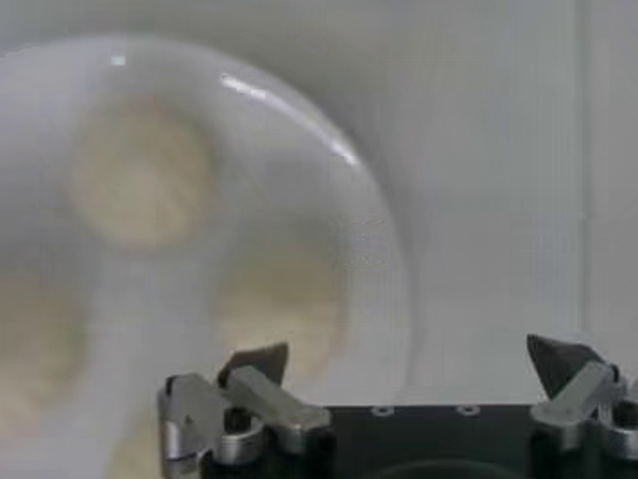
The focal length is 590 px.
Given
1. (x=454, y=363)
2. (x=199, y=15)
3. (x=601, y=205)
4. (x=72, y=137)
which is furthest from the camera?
(x=601, y=205)

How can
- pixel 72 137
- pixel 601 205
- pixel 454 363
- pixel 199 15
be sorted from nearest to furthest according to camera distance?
pixel 72 137
pixel 199 15
pixel 454 363
pixel 601 205

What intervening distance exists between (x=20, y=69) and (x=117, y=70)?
1.88 inches

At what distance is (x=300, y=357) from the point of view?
0.378 m

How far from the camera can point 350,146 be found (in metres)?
0.378

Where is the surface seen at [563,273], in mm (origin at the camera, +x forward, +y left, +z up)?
(444, -191, -27)

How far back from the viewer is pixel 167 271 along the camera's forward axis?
0.362 meters

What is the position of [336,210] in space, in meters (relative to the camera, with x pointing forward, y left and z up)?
(0.381, -0.012, 0.019)

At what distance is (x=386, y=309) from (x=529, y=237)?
0.441ft

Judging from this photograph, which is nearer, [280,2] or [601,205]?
[280,2]

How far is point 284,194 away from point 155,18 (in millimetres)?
133

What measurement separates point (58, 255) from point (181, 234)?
0.067 m

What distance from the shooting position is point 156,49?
0.351 metres

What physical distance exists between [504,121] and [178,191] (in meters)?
0.244

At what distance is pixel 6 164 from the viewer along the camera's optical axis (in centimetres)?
33.5

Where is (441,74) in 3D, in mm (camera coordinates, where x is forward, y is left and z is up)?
(424, -91, 121)

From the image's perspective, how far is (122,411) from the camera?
0.352 metres

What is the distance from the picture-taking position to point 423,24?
42.2 centimetres

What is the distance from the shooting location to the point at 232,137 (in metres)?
0.368

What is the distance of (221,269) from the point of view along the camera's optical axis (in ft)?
1.212

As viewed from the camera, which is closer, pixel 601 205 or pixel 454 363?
pixel 454 363

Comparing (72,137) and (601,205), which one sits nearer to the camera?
(72,137)

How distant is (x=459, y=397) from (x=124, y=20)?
0.330m
